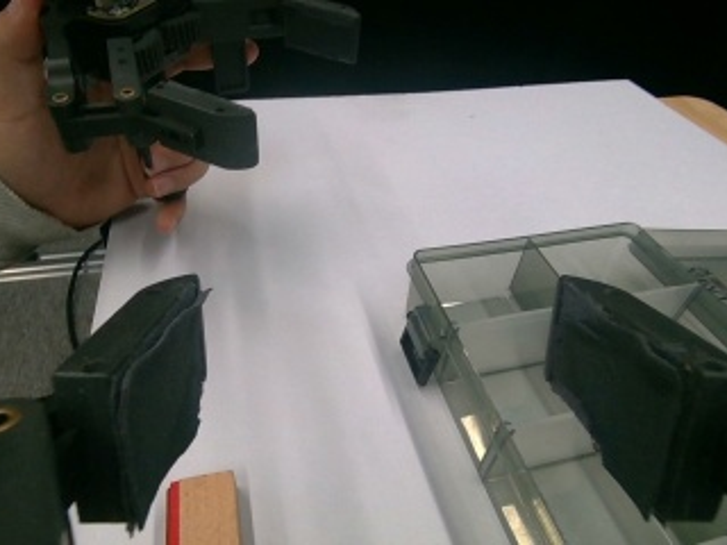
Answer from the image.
Does the block at (x=205, y=512) appear closer to the camera than the box at (x=489, y=296) in this picture?
=> Yes.
Which lies at a shorter distance from the camera: the point at (x=673, y=423) or the point at (x=146, y=255)?
=> point at (x=673, y=423)
Check if the point at (x=519, y=94) is closer to camera than the point at (x=76, y=391).
=> No.
For the point at (x=594, y=355) and the point at (x=239, y=371), which is farther from the camera?
=> point at (x=239, y=371)
